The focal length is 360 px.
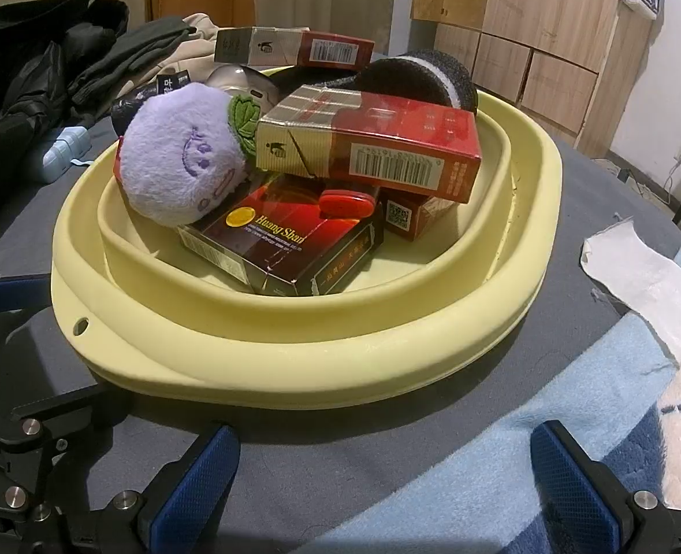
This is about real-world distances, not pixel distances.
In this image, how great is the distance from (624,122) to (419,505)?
2.24 meters

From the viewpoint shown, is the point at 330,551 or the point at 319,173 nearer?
the point at 330,551

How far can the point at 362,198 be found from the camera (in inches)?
5.19

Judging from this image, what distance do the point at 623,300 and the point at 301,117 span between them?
0.17 m

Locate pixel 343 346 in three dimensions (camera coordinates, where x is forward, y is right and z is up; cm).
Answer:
(8.8, 0.1, -1.7)

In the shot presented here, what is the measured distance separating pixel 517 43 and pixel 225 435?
203.7 cm

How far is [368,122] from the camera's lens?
129 mm

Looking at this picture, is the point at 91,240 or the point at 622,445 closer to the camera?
the point at 622,445

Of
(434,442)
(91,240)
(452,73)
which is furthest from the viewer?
(452,73)

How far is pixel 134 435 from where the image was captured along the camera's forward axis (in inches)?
4.10

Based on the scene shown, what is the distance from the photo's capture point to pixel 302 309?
106mm

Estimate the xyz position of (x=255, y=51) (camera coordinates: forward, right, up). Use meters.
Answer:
(0.170, -0.051, 0.130)

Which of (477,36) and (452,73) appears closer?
(452,73)

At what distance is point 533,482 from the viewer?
3.48 inches

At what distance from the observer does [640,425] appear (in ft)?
0.31

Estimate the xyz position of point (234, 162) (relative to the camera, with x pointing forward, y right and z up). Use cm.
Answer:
(14.7, -4.7, 5.1)

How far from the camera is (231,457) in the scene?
98 mm

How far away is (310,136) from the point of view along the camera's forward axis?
0.421 feet

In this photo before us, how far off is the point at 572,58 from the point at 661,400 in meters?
1.78

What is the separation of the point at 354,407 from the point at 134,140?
0.454ft

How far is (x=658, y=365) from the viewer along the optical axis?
109 millimetres

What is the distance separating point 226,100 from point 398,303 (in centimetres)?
11.8

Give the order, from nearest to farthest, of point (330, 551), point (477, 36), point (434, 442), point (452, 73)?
point (330, 551)
point (434, 442)
point (452, 73)
point (477, 36)
